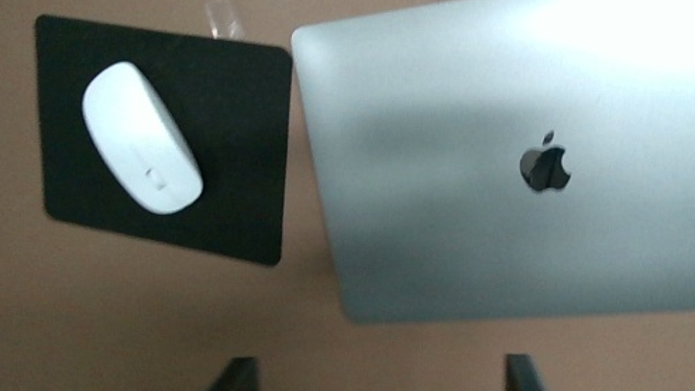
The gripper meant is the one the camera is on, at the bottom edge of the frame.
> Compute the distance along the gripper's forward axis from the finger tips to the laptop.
Approximately 18.0 cm.
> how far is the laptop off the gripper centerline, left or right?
Right by 10.9 cm.
